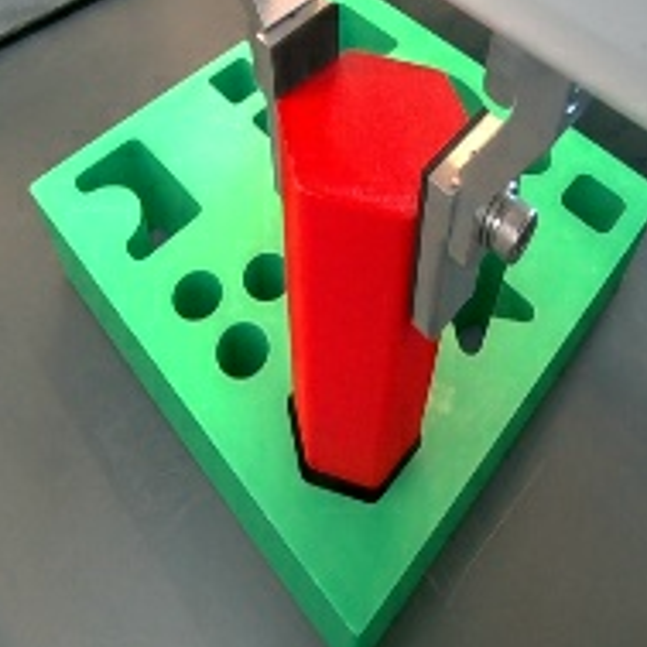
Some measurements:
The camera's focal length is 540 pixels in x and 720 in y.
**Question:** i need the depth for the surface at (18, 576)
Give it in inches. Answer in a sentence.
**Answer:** From where the picture was taken, the surface at (18, 576) is about 9.0 in away.

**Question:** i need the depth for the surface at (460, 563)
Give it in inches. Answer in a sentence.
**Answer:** From where the picture was taken, the surface at (460, 563) is about 9.1 in away.

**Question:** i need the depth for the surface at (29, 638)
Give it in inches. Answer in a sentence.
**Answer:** From where the picture was taken, the surface at (29, 638) is about 8.6 in away.

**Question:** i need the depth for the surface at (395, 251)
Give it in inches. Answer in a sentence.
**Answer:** From where the picture was taken, the surface at (395, 251) is about 4.8 in away.

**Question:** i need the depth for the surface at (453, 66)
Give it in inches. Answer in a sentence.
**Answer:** From where the picture was taken, the surface at (453, 66) is about 12.7 in away.

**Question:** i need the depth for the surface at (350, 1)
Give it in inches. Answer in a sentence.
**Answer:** From where the picture was taken, the surface at (350, 1) is about 14.3 in away.

